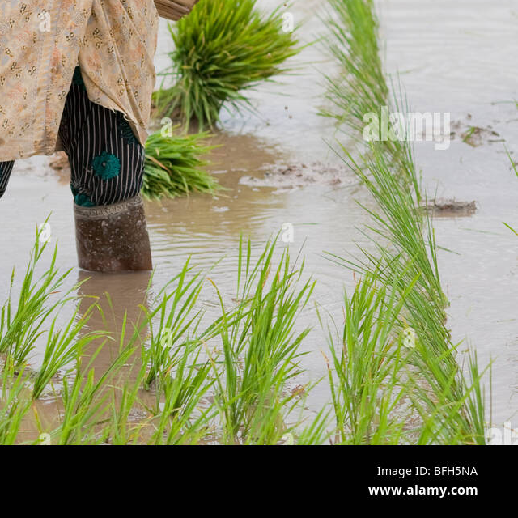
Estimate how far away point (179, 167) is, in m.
7.055
